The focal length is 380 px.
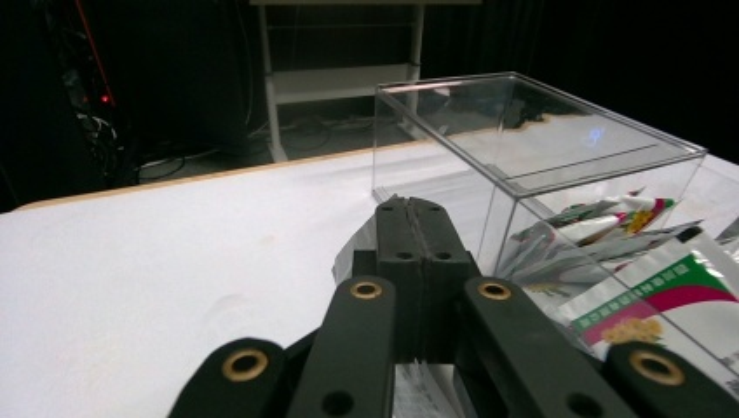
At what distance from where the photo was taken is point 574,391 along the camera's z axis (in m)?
0.049

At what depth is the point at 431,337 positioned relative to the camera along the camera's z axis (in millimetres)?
83

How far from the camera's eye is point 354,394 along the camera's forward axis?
0.048 metres

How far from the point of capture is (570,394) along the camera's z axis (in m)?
0.049

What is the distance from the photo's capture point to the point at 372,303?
0.067 meters

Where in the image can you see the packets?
(663, 288)

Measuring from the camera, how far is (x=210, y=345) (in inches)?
11.27

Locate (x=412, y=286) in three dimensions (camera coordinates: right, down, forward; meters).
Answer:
(0.009, 0.017, 0.081)

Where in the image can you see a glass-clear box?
(522,138)

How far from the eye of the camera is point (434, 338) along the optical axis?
8.3 centimetres

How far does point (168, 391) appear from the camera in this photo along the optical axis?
254 millimetres
